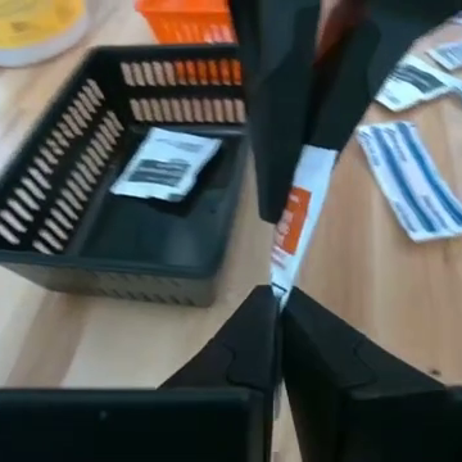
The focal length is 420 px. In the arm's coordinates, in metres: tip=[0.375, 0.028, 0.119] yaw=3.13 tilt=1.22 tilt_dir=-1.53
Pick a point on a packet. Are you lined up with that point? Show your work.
Packet: pixel (279, 279)
Going straight down, the gripper lands at: (278, 307)
Gap right in the picture: about 0.001 m
Gap up in the picture: about 0.002 m
Picture right, in the arm's axes = (cos(yaw), sin(yaw)) = (cos(3.13), sin(3.13)) = (-1.000, 0.012)
Picture up, in the arm's axes = (-sin(yaw), cos(yaw)) = (-0.012, -1.000)
Move = gap right * picture right + gap up * picture up = 0.001 * (-1.000, 0.012) + 0.002 * (-0.012, -1.000) = (-0.001, -0.002) m
Goal = tip + move = (0.375, 0.028) + (-0.001, -0.002) = (0.374, 0.026) m
Distance to move = sqrt((-0.001)^2 + (-0.002)^2) = 0.002 m
Lined up (within 0.02 m)? 0.002 < 0.02, so yes
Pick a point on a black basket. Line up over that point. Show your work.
Black basket: pixel (104, 193)
Going straight down, the gripper lands at: (278, 307)
Gap right in the picture: about -0.100 m
Gap up in the picture: about 0.137 m
Picture right, in the arm's axes = (cos(yaw), sin(yaw)) = (cos(3.13), sin(3.13)) = (-1.000, 0.012)
Picture up, in the arm's axes = (-sin(yaw), cos(yaw)) = (-0.012, -1.000)
Move = gap right * picture right + gap up * picture up = -0.100 * (-1.000, 0.012) + 0.137 * (-0.012, -1.000) = (0.098, -0.138) m
Goal = tip + move = (0.375, 0.028) + (0.098, -0.138) = (0.473, -0.110) m
Distance to move = sqrt(0.098^2 + (-0.138)^2) = 0.169 m
Already lined up (within 0.02 m)? 0.169 >= 0.02, so no
